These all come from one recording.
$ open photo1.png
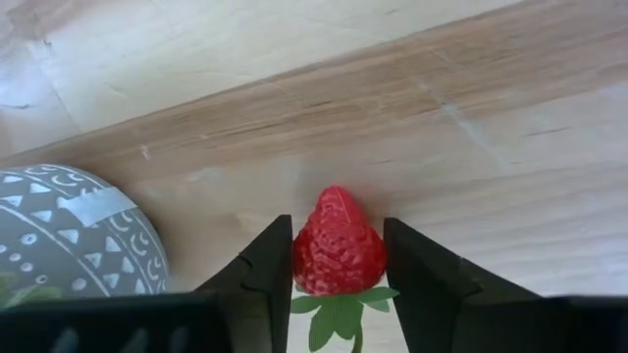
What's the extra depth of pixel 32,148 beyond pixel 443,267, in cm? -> About 7.6cm
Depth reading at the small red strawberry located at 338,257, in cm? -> About 9.2cm
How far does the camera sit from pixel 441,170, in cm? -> About 9.9cm
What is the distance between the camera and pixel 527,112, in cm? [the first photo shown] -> About 8.5cm
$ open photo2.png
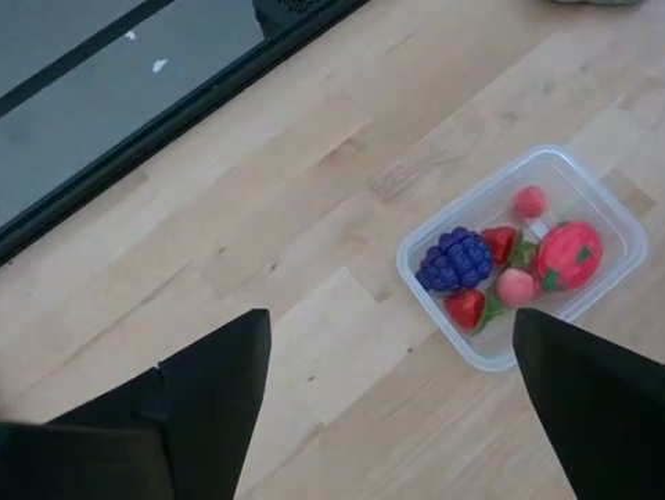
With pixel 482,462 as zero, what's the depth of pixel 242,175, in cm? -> About 9.1cm
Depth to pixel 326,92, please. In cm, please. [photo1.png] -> About 9.7cm
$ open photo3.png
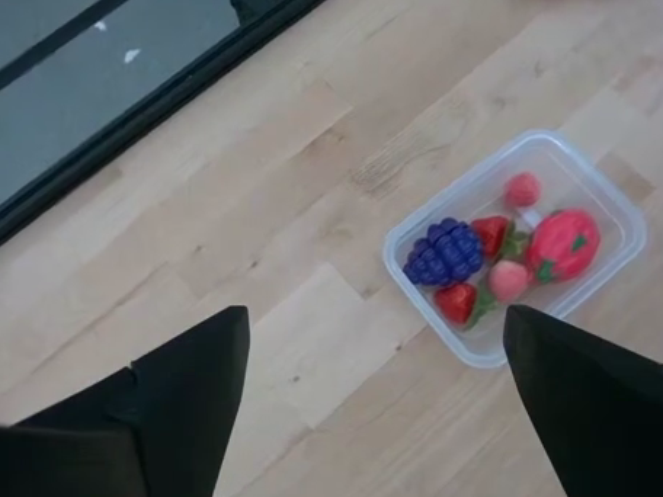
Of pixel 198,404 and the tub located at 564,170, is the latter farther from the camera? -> Yep
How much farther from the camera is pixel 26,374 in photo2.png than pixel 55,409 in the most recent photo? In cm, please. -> 33.4cm
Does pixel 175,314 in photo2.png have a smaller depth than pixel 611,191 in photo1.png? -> Nope
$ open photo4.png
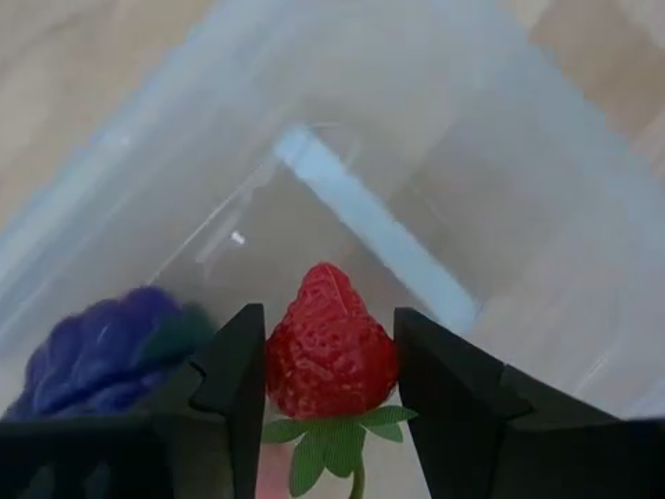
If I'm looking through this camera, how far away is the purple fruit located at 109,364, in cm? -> About 8.8cm
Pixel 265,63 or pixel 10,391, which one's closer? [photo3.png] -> Pixel 10,391
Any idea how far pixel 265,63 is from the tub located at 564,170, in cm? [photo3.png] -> About 29.0cm
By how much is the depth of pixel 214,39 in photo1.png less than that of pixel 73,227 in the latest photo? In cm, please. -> 3.0cm
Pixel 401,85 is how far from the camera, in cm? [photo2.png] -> About 44.6cm
